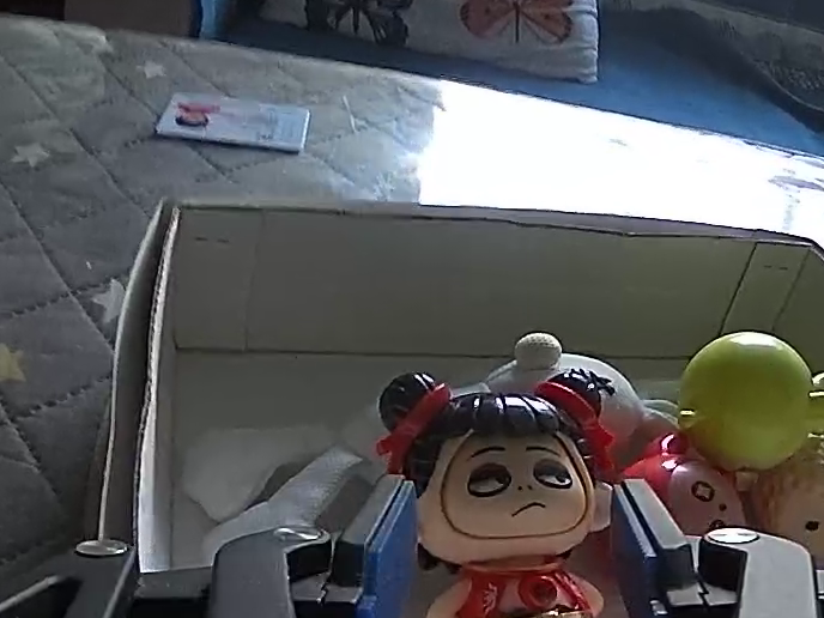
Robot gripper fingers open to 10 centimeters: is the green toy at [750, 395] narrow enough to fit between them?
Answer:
yep
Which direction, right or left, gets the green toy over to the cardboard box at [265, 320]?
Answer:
left
